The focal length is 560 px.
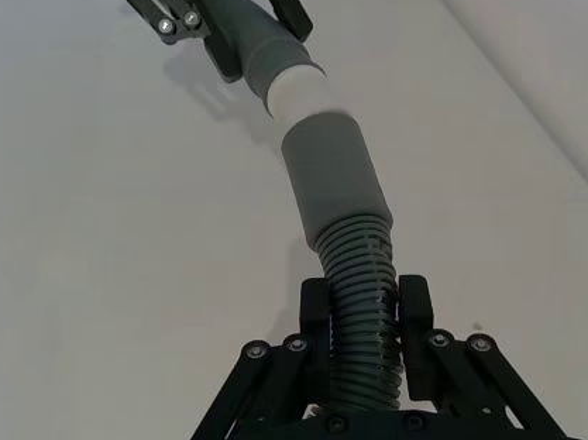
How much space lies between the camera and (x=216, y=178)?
1.040 feet

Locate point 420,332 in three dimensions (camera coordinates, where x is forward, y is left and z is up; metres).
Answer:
(0.151, -0.035, -0.031)

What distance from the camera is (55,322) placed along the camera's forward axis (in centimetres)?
26.0

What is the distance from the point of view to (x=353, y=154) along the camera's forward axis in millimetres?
182

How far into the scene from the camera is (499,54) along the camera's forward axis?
0.411 metres

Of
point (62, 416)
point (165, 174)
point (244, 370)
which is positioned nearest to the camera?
point (244, 370)

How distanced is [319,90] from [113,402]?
159 millimetres

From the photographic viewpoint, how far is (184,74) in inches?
13.97

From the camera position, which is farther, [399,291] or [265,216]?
[265,216]

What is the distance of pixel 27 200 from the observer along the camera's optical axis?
0.296 metres

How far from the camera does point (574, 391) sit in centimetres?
28.7

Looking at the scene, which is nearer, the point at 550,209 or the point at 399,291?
the point at 399,291

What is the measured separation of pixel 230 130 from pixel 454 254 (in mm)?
153

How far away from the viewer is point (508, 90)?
15.98 inches

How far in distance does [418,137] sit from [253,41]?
0.639 feet

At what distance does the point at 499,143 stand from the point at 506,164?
1.8cm

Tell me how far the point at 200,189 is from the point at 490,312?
0.176 meters

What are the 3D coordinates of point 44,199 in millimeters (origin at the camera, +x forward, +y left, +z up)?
(297, 128, 10)

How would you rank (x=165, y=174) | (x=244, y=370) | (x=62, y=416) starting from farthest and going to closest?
(x=165, y=174) → (x=62, y=416) → (x=244, y=370)

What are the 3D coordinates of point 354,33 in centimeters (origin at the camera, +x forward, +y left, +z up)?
(41.5, -4.6, 13.9)

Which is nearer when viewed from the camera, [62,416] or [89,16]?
[62,416]

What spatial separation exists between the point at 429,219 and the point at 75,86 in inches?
8.86

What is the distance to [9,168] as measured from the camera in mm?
305
